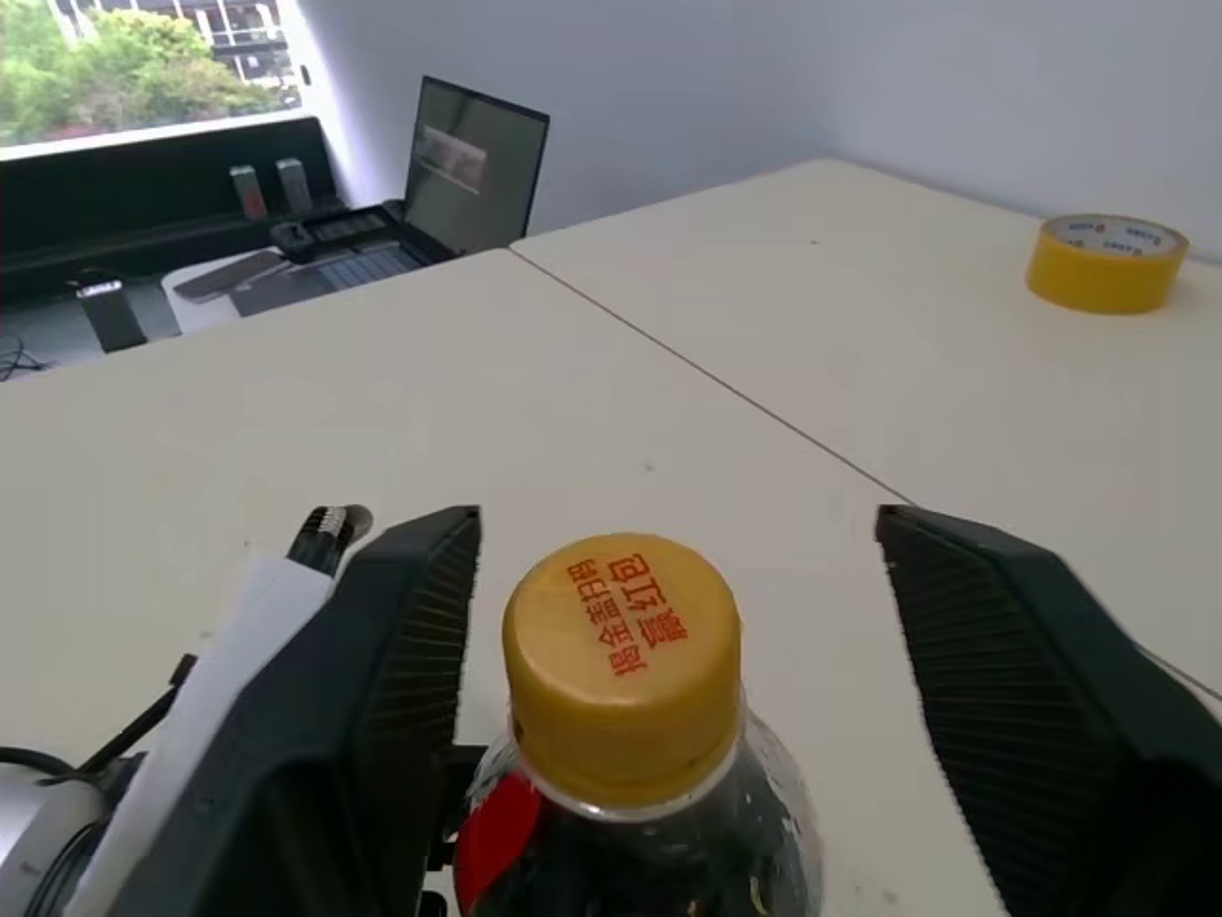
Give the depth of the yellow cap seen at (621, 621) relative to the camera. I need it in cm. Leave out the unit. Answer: 8.7
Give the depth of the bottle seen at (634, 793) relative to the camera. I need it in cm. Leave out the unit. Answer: 8.7
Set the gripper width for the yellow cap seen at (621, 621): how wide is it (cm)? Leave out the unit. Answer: 2.7
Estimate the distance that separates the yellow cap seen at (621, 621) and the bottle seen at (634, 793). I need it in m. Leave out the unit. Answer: 0.020
